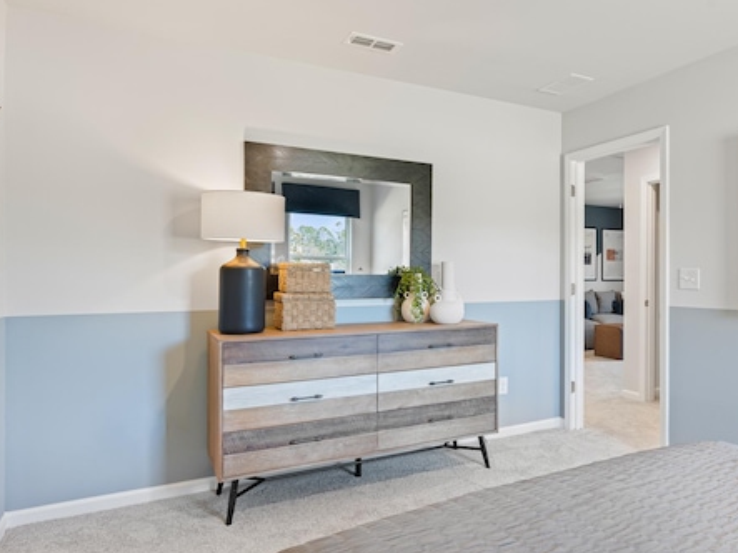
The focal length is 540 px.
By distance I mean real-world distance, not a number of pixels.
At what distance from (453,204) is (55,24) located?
2382 mm

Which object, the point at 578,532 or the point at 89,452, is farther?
the point at 89,452

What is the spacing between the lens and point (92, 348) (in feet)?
9.34

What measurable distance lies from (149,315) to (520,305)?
245 centimetres

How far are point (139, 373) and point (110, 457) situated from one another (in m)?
0.43

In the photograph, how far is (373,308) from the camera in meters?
3.44

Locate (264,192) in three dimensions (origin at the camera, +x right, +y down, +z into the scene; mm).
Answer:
(-578, -475, 3128)

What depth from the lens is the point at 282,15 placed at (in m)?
2.66

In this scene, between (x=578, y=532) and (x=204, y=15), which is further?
(x=204, y=15)

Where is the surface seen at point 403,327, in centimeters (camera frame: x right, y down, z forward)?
(21, 30, 313)

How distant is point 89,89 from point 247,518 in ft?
7.38

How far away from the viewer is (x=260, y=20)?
2723 mm

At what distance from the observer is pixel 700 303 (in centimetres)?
295

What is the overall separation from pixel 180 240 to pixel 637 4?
8.37 ft

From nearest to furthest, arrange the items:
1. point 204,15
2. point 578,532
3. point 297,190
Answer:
1. point 578,532
2. point 204,15
3. point 297,190

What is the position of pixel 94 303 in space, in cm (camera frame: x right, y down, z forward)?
(-135, 14, 284)

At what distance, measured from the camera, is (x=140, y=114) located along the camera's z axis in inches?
116

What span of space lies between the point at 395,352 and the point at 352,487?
0.79m

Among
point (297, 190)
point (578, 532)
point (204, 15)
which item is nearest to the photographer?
point (578, 532)

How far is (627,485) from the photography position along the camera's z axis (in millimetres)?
1298

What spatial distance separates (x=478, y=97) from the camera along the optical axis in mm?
3739

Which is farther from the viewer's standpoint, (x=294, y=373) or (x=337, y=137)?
(x=337, y=137)

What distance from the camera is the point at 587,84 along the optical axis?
133 inches
